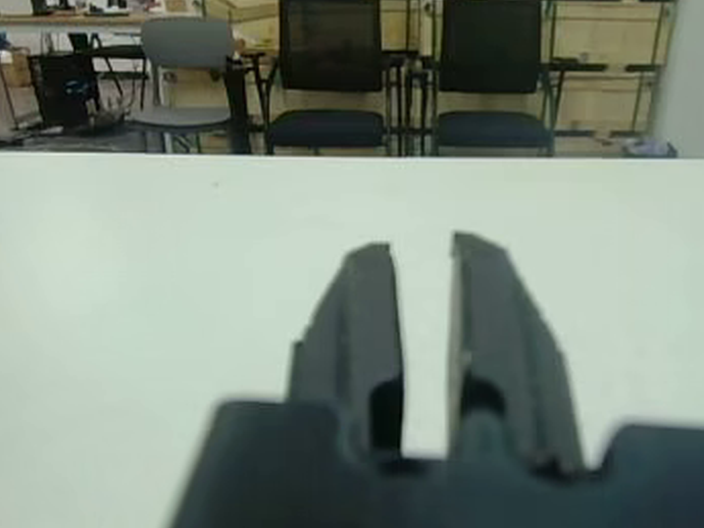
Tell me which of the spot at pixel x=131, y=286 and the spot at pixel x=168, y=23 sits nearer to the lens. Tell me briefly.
The spot at pixel x=131, y=286 is closer to the camera.

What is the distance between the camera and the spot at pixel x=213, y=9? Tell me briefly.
It's roughly 8.3 ft from the lens.

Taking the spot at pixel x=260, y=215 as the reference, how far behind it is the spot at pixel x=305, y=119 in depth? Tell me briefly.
My estimate is 6.0 ft.

